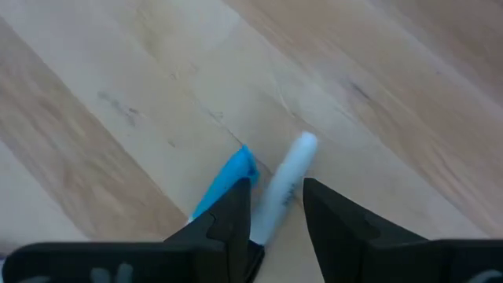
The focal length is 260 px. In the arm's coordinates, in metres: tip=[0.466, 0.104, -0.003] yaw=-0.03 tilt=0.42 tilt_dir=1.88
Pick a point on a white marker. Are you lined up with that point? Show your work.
White marker: at (271, 208)
Going straight down, the gripper lands at: (276, 186)
Offset right in the picture ≈ -0.003 m
Offset up in the picture ≈ -0.009 m
Picture right, in the arm's axes = (cos(yaw), sin(yaw)) = (cos(-0.03), sin(-0.03)) = (1.000, -0.030)
Picture up, in the arm's axes = (-sin(yaw), cos(yaw)) = (0.030, 1.000)
Move = offset right × picture right + offset up × picture up = -0.003 × (1.000, -0.030) + (-0.009) × (0.030, 1.000) = (-0.003, -0.009) m
Goal = tip + move = (0.466, 0.104) + (-0.003, -0.009) = (0.463, 0.095) m
Distance to move = √((-0.003)² + (-0.009)²) = 0.009 m
Lined up (within 0.02 m)? 0.009 < 0.02, so yes
